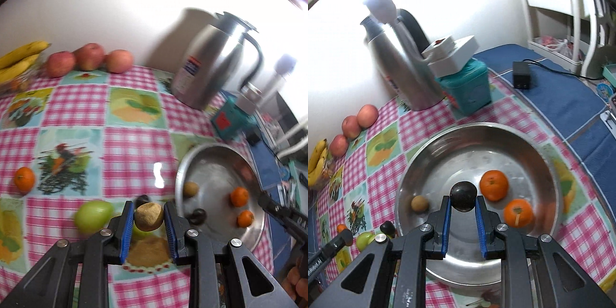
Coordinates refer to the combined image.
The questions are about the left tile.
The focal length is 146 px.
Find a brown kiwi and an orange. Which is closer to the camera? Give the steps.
Brown kiwi: pixel (149, 219), depth ≈ 11.0 cm
Orange: pixel (24, 178), depth ≈ 14.1 cm
Compare the depths: 11.0 < 14.1
Answer: brown kiwi
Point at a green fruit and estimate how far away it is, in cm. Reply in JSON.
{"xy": [92, 217], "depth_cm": 14.8}
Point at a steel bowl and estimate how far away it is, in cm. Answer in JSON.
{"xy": [194, 156], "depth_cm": 23.0}
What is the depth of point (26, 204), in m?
0.152
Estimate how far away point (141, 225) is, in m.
0.112
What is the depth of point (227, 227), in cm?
22.6
